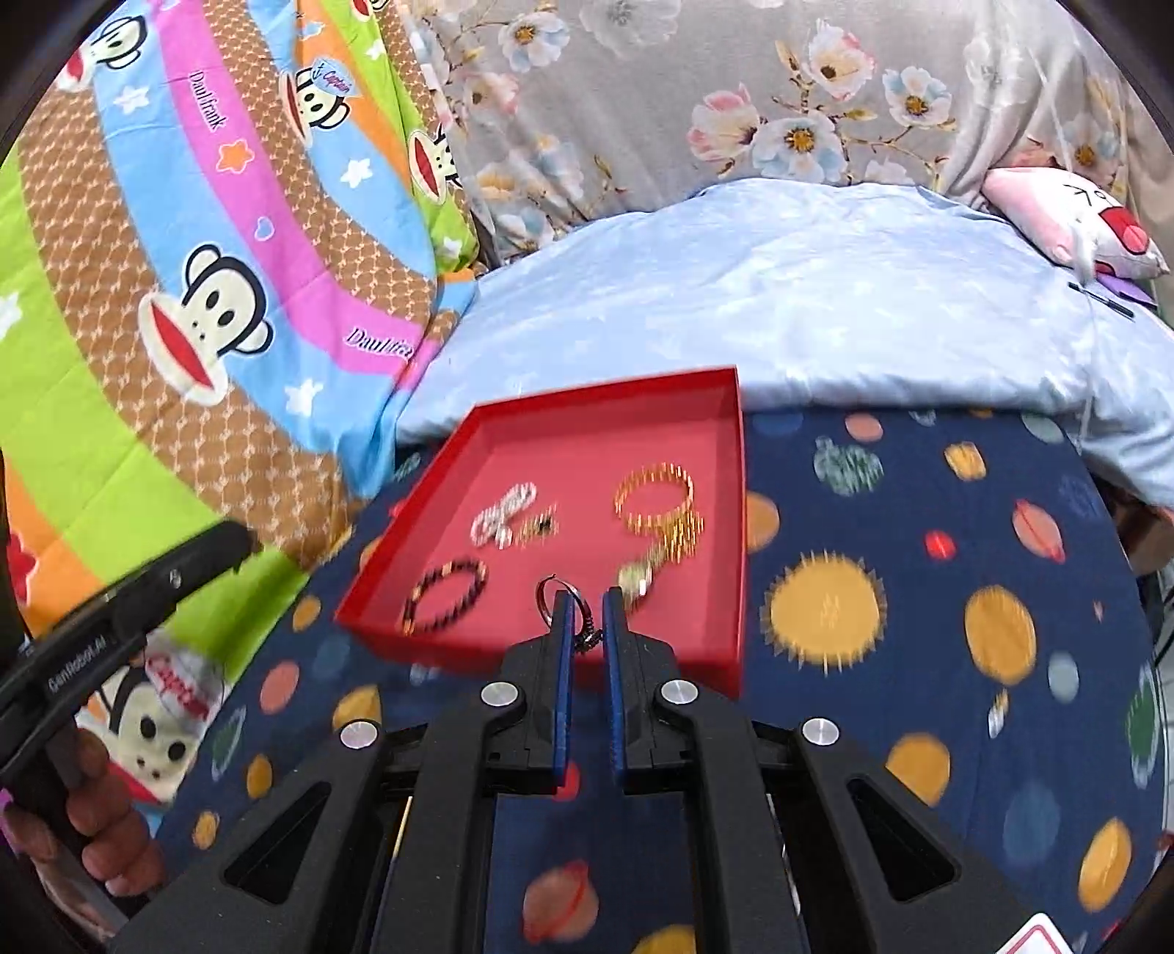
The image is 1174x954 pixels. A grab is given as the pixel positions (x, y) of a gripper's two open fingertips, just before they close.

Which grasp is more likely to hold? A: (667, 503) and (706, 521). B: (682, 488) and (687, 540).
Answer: A

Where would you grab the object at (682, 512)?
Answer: [[663, 500], [685, 542]]

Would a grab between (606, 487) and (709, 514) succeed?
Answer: No

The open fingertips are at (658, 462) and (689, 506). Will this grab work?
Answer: No

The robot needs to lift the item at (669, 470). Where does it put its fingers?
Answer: [[602, 500], [708, 482]]

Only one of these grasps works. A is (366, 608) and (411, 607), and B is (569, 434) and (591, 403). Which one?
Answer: B

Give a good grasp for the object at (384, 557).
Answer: [[438, 701], [472, 628]]

